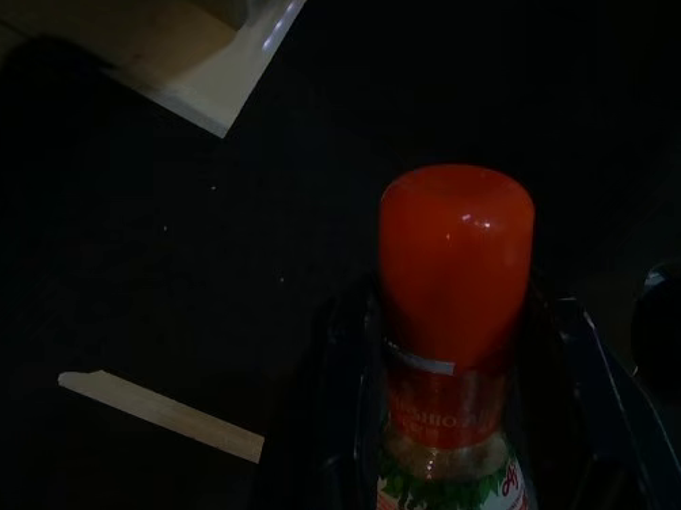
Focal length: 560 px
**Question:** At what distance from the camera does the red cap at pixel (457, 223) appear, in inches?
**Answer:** 3.1 inches

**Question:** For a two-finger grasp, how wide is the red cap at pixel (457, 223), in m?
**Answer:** 0.024 metres

